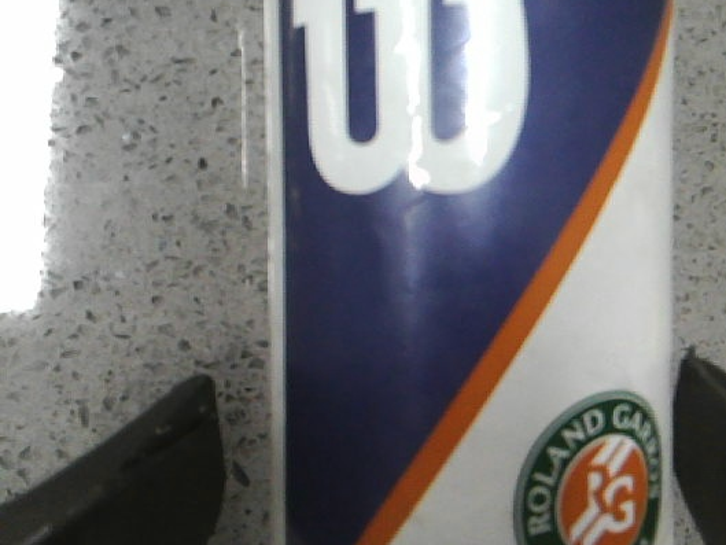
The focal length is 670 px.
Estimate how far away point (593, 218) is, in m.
0.084
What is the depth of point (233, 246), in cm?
14.6
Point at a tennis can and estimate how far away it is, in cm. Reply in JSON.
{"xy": [468, 69], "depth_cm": 7.9}
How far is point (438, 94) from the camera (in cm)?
7.9
